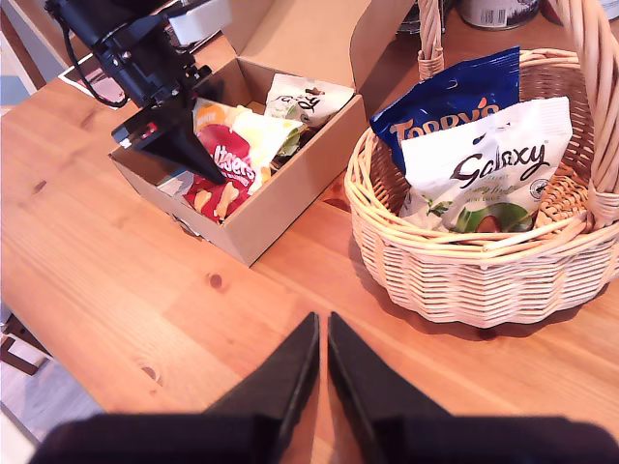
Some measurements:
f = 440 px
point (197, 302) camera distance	418 mm.
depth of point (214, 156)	438 mm.
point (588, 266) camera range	262 mm.
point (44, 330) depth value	441 mm.
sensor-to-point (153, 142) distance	399 mm.
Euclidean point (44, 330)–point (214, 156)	244 mm.
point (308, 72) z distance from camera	489 mm.
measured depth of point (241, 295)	411 mm.
